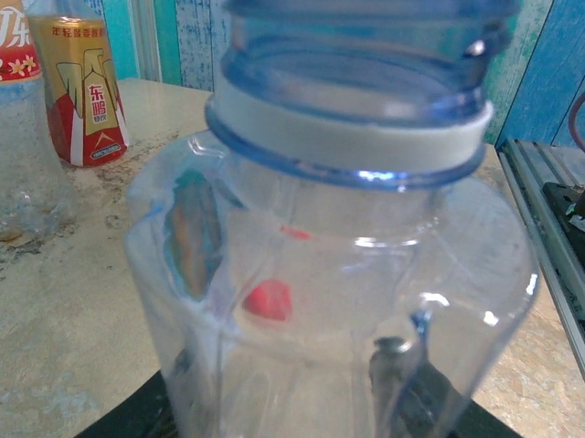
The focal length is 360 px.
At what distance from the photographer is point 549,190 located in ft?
1.374

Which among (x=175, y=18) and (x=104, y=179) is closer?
(x=104, y=179)

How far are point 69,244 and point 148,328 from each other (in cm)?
11.2

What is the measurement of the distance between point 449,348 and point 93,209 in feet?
0.989

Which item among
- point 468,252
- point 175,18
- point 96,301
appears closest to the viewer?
point 96,301

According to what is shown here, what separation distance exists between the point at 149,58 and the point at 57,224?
0.594m

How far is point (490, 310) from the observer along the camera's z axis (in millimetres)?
243

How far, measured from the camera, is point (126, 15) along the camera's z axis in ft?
2.308

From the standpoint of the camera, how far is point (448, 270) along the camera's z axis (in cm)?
25.9

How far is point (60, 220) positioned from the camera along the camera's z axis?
0.296m

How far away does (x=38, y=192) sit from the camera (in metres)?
0.270

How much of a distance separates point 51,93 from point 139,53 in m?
0.482

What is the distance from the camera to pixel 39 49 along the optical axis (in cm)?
31.8

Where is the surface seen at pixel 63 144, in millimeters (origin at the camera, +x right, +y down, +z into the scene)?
(-238, -77, 365)

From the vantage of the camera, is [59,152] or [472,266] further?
[59,152]

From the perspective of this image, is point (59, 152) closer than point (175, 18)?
Yes

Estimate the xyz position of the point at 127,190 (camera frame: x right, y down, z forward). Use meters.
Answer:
(-0.160, -0.028, 0.342)

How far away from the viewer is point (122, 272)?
25.1cm

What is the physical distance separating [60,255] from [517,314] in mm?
332

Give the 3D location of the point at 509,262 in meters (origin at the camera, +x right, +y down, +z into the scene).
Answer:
(0.183, 0.036, 0.301)

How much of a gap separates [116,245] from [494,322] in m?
0.278

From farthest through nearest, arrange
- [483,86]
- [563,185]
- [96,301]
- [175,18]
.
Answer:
[175,18] → [483,86] → [563,185] → [96,301]

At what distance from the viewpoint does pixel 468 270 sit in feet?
0.877
